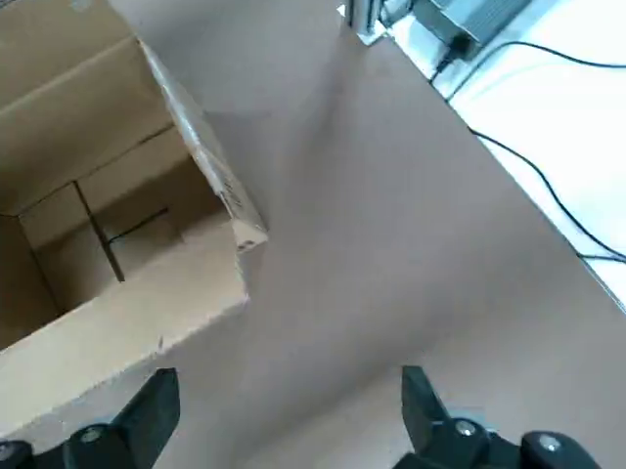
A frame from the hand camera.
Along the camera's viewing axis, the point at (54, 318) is 55.3 cm out.
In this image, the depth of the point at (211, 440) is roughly 54.3 cm.
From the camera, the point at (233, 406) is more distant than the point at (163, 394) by 42.2 cm.
